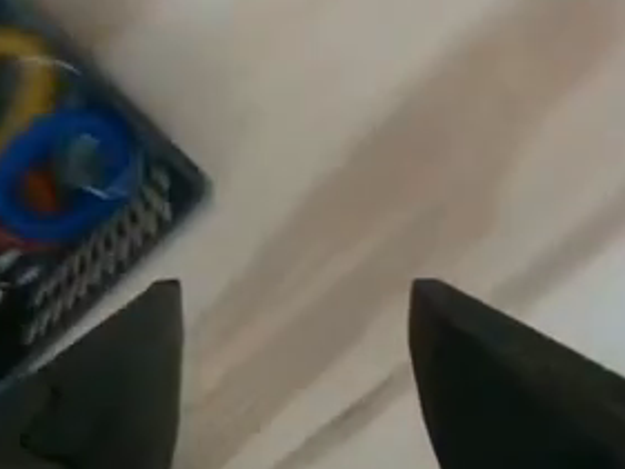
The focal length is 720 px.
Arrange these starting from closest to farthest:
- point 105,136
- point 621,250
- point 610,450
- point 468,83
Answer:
point 610,450, point 105,136, point 468,83, point 621,250

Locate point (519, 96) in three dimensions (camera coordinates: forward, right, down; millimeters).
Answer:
(283, 79, -54)

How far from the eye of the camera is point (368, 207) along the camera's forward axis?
29.4 centimetres

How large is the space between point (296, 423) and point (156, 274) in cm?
9.4

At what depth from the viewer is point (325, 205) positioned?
11.49 inches

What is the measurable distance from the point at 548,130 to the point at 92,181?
177 mm

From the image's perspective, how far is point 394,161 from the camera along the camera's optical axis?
0.944 feet

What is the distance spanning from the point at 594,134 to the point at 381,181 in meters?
0.09

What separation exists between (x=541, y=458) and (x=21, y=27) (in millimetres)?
233

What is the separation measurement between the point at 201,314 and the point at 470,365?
22.8 cm

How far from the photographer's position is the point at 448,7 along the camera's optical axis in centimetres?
26.8

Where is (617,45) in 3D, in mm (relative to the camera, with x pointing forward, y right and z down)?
(280, 114, -72)

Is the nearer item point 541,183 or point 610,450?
point 610,450

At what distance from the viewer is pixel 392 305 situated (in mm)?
311

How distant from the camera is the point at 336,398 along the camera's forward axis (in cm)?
32.5

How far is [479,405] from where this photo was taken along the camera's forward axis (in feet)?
0.28

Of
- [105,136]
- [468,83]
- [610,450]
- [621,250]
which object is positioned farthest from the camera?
[621,250]

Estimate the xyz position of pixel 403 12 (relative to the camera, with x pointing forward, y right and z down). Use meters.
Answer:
(0.267, 0.033, -0.083)

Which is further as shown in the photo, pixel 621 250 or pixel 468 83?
pixel 621 250

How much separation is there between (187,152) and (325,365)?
111mm

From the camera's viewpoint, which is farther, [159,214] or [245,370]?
[245,370]

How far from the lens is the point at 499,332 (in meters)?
0.09

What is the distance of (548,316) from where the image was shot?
1.050ft
